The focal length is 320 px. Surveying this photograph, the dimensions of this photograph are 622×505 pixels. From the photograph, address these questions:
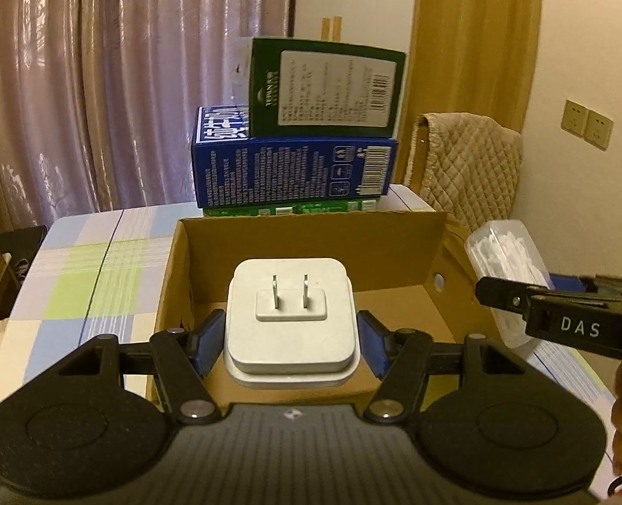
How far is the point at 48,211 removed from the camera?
3.843ft

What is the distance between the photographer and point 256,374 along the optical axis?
12.5 cm

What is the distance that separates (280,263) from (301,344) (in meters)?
0.042

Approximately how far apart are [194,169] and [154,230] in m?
0.209

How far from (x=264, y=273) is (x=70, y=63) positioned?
4.544 feet

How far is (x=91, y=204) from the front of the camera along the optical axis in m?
1.237

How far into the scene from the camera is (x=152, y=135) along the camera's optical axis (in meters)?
1.199

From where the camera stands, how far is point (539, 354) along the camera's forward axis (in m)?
0.365

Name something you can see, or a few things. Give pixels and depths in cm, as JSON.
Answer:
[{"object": "blue box", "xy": [296, 171], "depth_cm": 41.3}, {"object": "green box", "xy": [326, 89], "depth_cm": 35.9}, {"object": "table", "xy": [84, 266], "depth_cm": 42.1}]

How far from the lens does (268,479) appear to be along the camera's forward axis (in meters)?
0.043

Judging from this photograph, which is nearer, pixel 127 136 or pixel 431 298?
pixel 431 298

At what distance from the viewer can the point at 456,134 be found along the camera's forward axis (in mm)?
671

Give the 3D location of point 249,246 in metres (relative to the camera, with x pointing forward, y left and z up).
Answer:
(0.360, 0.069, 0.007)

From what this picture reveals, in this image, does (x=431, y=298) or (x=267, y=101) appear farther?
(x=431, y=298)

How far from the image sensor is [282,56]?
1.048ft

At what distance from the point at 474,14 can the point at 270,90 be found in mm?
613

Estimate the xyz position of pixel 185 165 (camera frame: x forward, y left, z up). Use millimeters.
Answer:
(1338, 562, 387)

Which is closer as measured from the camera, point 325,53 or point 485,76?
point 325,53
